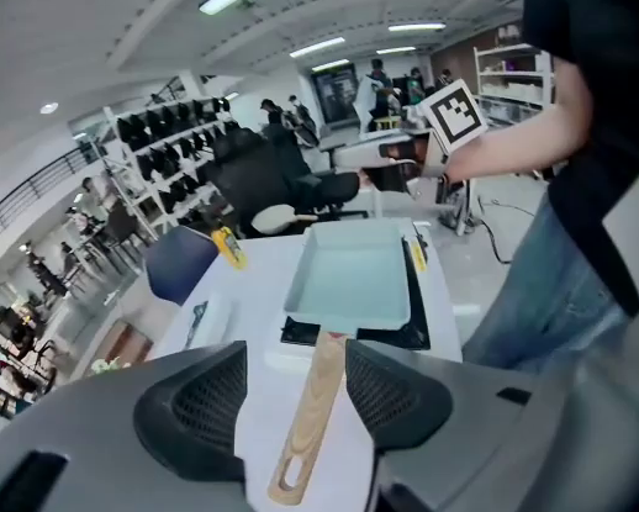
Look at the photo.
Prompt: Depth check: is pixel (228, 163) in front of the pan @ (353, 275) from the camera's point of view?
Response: no

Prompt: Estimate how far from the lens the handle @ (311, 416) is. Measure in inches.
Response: 5.2in

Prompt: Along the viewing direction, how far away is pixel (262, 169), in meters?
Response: 1.213m

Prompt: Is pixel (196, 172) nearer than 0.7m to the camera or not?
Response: no

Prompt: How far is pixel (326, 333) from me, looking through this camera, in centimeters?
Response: 20.3cm

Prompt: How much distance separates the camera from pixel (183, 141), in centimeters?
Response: 159.1cm

